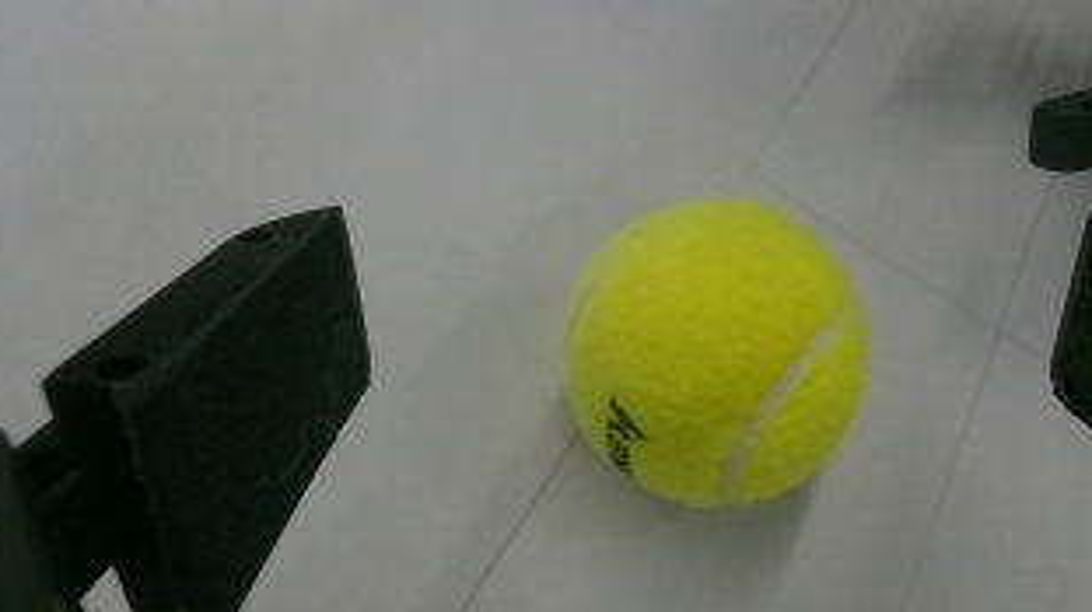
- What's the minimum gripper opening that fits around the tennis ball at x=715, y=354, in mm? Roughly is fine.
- The physical width of the tennis ball at x=715, y=354 comes out to 61 millimetres.
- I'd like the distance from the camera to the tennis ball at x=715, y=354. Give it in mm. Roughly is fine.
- The distance from the camera to the tennis ball at x=715, y=354 is 139 millimetres.
